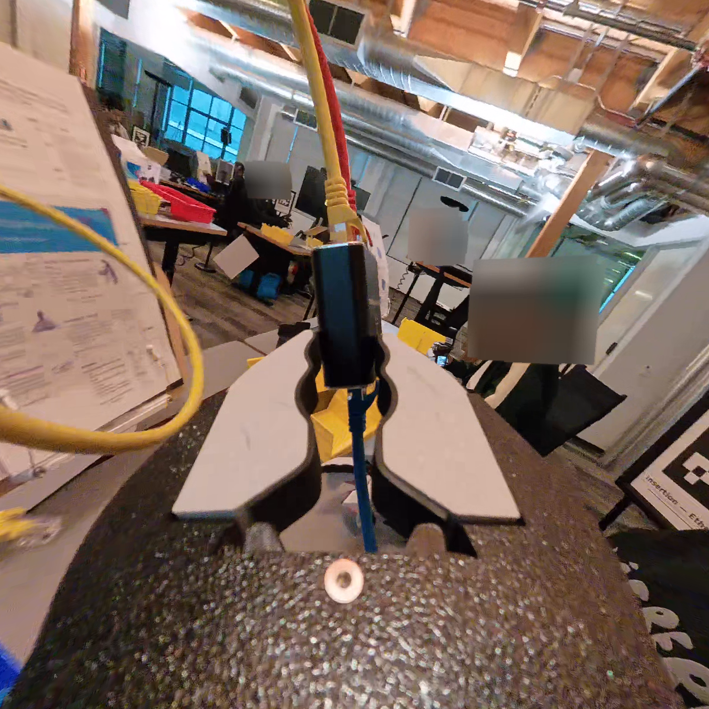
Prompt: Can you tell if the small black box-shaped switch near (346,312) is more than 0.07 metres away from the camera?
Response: Yes.

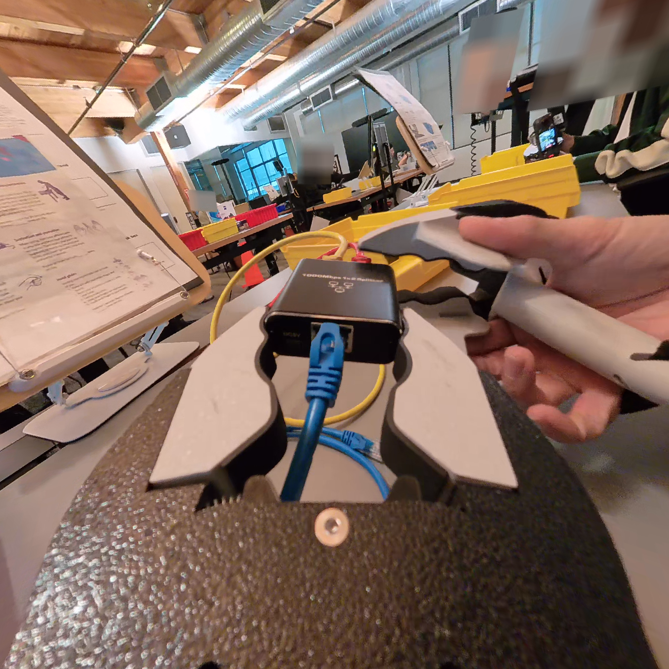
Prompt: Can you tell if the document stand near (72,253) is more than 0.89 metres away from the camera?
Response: No.

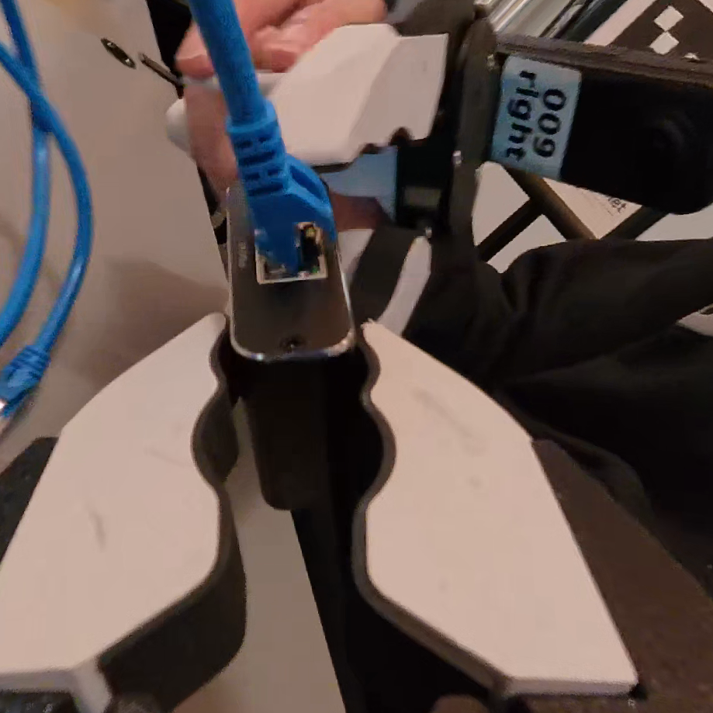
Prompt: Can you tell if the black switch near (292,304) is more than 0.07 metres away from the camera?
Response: Yes.

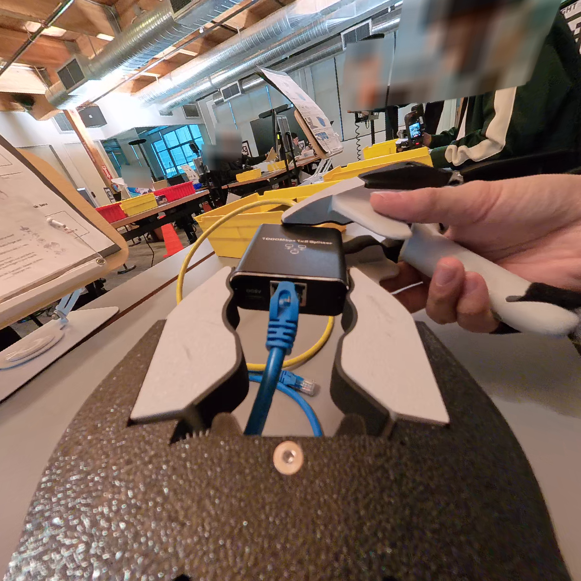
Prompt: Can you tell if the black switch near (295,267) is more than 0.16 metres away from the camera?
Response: No.

